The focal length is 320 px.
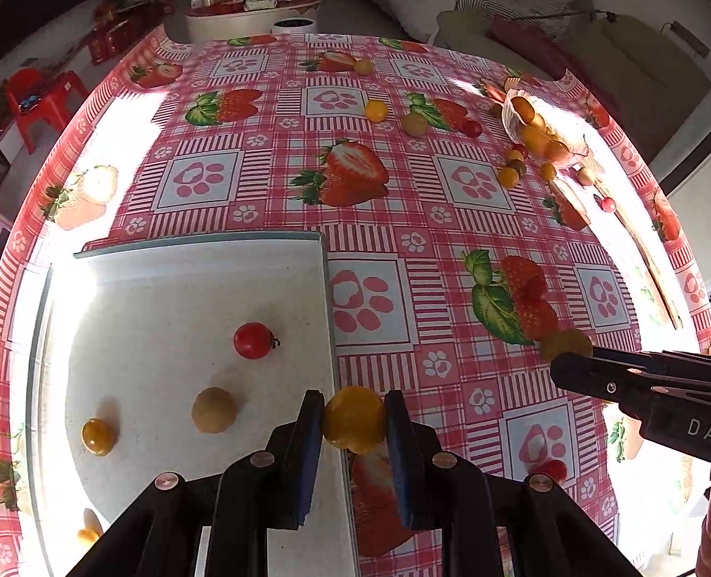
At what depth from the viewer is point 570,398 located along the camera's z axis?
0.656 feet

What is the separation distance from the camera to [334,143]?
0.913 feet

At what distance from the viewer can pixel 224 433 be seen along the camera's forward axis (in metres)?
0.158

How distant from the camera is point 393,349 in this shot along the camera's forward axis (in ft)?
0.655

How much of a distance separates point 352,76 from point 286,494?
1.429 ft

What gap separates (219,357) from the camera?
177 millimetres

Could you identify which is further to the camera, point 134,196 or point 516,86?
point 516,86

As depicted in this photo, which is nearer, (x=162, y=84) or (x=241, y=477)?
(x=241, y=477)

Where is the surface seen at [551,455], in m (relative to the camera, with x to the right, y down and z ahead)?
(0.148, 0.121, 0.178)

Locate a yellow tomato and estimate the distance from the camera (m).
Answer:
(354, 418), 0.105 m

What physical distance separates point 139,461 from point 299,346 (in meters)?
0.130

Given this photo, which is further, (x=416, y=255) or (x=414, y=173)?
(x=414, y=173)

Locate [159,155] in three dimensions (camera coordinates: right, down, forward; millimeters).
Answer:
(-193, -137, 252)

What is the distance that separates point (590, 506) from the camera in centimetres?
16.0

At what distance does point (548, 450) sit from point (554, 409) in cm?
3.2

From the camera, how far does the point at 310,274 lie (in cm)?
21.2

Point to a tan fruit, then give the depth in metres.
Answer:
(214, 410), 0.146 metres

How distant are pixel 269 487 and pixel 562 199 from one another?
1.275 feet

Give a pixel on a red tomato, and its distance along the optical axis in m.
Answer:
(254, 341), 0.169 m

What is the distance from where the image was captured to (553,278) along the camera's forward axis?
0.248m

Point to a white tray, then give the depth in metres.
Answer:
(156, 286), 0.192 metres
